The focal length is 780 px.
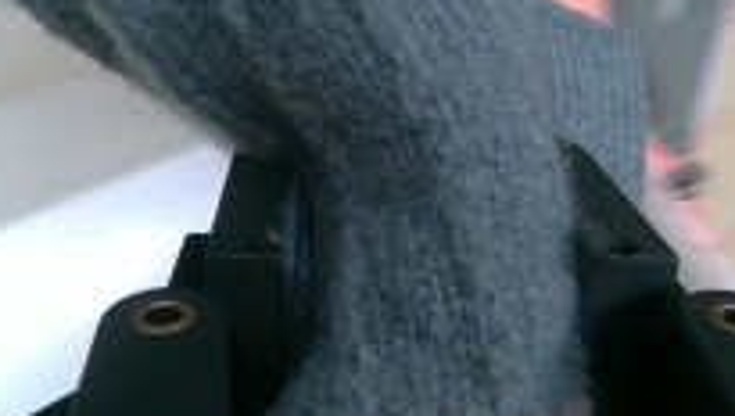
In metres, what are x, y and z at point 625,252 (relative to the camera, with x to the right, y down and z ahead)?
(0.026, 0.004, 0.080)

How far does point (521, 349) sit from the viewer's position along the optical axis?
0.249 feet

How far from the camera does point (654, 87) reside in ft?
0.999

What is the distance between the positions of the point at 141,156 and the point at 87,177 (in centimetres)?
2.1

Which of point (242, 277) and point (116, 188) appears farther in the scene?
point (116, 188)

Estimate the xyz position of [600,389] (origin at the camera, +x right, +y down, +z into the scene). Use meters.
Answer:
(0.023, 0.018, 0.080)

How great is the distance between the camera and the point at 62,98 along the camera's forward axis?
0.290 metres

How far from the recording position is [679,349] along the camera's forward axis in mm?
72

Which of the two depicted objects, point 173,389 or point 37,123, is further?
point 37,123

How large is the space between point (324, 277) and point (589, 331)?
0.027 metres

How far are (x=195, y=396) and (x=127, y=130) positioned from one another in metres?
0.245

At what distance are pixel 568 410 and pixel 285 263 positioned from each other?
0.100 ft

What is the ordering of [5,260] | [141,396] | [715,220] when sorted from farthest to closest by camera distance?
[715,220] → [5,260] → [141,396]

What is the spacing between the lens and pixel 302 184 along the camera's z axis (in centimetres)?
8.9

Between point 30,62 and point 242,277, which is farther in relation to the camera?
point 30,62

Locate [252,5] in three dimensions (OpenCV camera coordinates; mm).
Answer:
(-12, -21, 79)

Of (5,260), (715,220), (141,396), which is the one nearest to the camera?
(141,396)

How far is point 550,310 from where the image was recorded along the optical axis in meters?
0.078

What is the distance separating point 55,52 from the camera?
27.7 cm

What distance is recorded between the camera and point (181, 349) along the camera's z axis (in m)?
0.068

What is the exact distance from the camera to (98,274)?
0.271 metres

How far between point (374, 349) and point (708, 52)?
0.981 feet

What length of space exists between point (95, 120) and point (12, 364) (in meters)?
0.092
